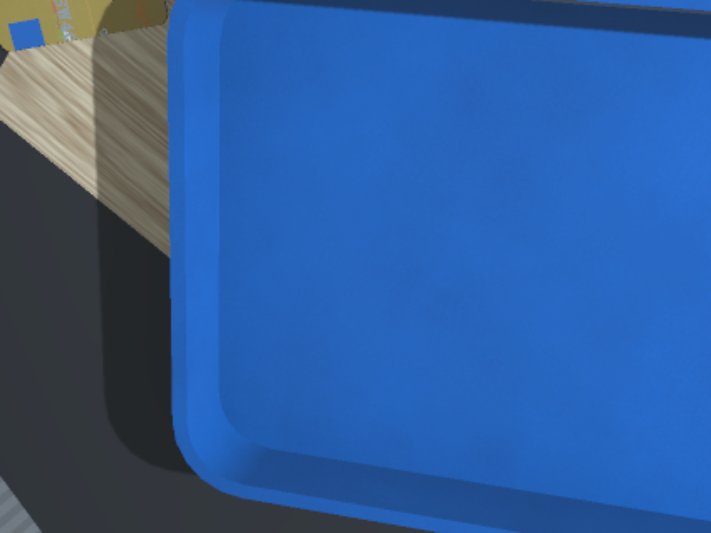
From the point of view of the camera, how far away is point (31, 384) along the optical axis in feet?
0.89

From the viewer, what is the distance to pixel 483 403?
8.91 inches

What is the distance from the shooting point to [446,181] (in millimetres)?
210

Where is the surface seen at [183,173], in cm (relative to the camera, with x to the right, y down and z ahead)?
(-4.5, -2.5, 20.8)

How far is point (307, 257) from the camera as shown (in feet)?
0.75

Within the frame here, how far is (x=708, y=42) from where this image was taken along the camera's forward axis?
7.16 inches

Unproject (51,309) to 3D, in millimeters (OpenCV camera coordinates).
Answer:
(-97, 13, 262)

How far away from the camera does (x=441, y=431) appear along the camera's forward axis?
23.3cm

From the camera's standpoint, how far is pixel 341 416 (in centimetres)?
24.1

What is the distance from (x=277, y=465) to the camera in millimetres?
242
